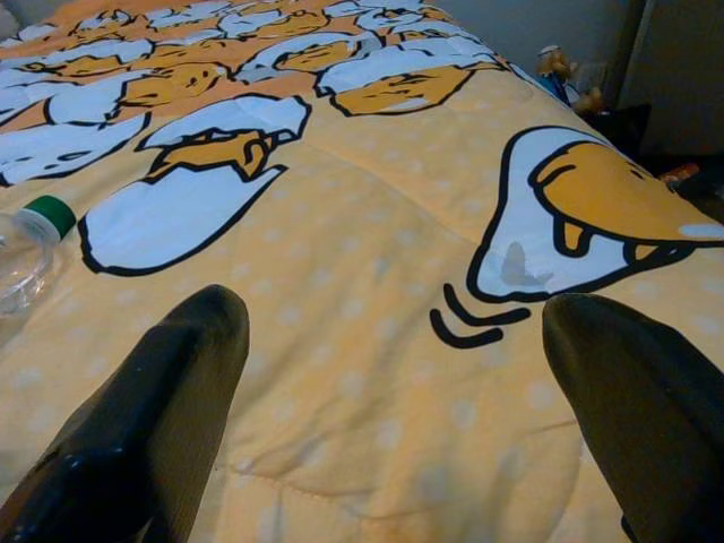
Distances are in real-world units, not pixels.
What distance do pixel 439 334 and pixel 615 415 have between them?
0.374ft

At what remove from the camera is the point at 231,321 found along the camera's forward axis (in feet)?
0.302

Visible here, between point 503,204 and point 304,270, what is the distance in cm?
11.6

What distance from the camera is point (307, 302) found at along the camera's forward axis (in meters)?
0.206

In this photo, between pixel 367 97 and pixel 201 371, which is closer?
pixel 201 371

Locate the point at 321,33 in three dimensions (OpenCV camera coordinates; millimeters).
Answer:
(-52, -304, 597)

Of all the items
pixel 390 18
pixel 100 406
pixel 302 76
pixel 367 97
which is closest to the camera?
pixel 100 406

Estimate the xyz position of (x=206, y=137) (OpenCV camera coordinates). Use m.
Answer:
(-0.120, -0.100, 0.355)

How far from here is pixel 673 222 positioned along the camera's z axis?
22.7 cm

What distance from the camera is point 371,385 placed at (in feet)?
0.574

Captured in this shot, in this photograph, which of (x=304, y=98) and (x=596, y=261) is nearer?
(x=596, y=261)

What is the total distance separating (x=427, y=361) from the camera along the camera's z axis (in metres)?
0.180

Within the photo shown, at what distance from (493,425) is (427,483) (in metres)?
0.030

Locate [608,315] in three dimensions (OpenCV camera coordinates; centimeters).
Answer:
(4.5, 0.9, 8.4)

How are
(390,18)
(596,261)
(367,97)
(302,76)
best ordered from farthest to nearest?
(390,18)
(302,76)
(367,97)
(596,261)

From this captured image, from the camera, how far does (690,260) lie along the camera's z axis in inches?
7.92

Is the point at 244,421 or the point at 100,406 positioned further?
the point at 244,421

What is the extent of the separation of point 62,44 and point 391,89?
0.708 meters

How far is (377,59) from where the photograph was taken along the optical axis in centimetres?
45.9

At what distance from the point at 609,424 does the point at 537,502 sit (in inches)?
3.15

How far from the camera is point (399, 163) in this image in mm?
289

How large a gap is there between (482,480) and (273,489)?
7.0cm

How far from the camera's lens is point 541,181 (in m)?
0.263
